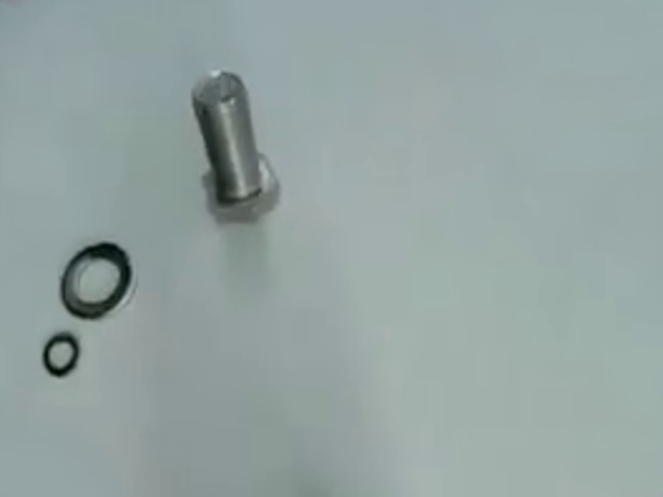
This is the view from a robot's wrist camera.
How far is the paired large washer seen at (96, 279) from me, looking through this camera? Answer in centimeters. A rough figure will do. 21 cm
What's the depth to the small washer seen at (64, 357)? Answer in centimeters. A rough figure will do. 20 cm
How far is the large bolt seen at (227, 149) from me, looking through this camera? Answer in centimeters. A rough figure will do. 19 cm
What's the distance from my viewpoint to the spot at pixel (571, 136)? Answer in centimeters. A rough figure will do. 26 cm
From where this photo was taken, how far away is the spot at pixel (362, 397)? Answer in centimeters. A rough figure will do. 19 cm
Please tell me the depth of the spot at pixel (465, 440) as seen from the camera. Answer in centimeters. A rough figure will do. 18 cm
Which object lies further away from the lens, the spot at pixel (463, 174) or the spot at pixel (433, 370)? the spot at pixel (463, 174)
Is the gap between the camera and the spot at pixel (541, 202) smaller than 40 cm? yes
